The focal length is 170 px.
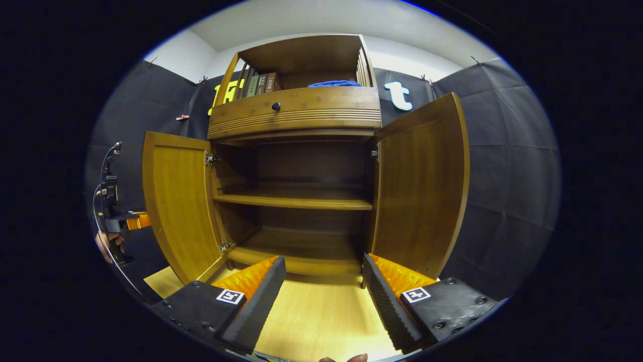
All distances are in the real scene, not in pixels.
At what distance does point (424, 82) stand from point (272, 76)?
1.188 meters

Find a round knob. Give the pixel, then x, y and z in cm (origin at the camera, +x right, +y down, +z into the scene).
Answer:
[276, 106], at (-12.7, -24.4, 37.8)

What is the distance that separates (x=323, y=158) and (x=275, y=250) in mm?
528

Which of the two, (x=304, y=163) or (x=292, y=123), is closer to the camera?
(x=292, y=123)

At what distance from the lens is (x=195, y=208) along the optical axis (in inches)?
14.87

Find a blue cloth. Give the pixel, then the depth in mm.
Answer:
(334, 83), 463 mm

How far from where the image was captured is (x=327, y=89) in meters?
0.383

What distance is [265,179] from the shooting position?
77.7 cm

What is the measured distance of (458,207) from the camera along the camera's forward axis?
12.9 centimetres

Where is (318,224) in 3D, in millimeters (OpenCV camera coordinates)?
(-21, 233, 813)

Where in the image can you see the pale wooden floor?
[321,317]

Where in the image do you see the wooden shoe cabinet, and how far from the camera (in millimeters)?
[296, 113], 394 millimeters

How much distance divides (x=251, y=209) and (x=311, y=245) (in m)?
0.354

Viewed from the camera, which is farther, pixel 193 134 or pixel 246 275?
pixel 193 134

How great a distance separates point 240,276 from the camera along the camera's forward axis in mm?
94

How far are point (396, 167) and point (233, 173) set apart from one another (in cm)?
58.1

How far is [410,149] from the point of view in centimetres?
23.9

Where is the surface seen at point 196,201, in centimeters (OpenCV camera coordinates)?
(-39.3, 5.8, 38.6)

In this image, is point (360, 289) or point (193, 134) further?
point (193, 134)

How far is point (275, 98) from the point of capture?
0.395 meters

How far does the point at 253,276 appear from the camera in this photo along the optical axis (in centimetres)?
9.8
